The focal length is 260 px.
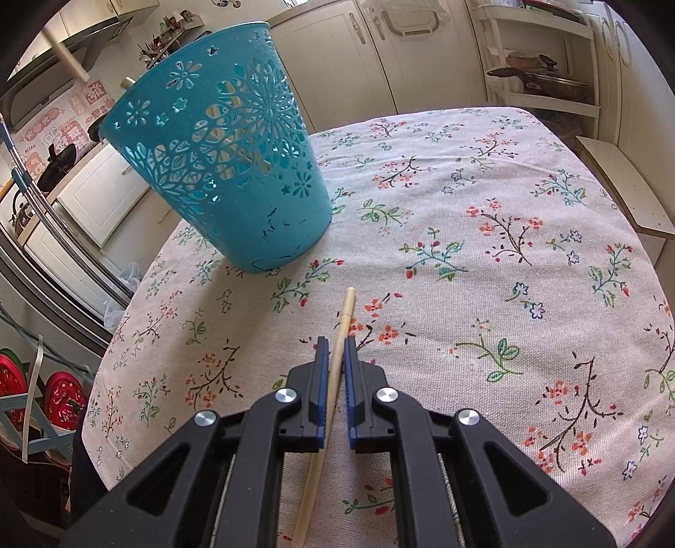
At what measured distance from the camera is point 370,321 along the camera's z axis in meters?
0.138

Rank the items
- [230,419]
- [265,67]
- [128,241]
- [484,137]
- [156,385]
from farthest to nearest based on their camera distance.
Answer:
[128,241]
[484,137]
[156,385]
[265,67]
[230,419]

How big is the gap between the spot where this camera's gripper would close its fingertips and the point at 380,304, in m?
0.035

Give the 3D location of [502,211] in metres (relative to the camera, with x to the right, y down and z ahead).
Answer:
(0.112, -0.048, 0.146)

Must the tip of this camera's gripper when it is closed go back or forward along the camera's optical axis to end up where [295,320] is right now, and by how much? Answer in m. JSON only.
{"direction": "forward", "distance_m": 0.027}

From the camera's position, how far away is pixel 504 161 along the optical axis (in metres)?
0.173

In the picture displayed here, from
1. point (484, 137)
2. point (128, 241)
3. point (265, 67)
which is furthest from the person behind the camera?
point (128, 241)

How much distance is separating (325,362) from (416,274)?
74 mm

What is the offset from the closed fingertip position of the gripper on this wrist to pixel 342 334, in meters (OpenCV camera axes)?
(0.001, -0.009, 0.007)

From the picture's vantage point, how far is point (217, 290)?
0.203 m

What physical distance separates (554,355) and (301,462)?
0.129m

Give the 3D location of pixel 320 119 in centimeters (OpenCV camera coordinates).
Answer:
(-7.2, -70.4, 95.8)

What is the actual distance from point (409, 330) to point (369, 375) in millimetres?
37

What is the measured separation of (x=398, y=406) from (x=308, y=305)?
0.312 feet

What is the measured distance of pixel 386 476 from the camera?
85mm

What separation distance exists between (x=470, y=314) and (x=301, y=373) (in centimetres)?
8.5

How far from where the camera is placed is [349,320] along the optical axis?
14.1cm

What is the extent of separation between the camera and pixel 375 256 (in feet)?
0.538

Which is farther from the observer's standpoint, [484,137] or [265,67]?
[484,137]

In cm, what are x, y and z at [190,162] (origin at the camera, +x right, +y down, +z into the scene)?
(-7.9, -6.5, 11.2)

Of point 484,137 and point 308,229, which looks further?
point 484,137

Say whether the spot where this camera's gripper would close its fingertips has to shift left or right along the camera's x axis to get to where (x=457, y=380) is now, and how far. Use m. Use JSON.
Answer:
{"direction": "right", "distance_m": 0.052}

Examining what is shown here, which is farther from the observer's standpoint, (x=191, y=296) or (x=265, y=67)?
(x=191, y=296)

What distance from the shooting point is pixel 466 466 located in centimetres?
5.1

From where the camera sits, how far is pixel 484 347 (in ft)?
0.344

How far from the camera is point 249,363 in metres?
0.148

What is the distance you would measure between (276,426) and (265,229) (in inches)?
4.96
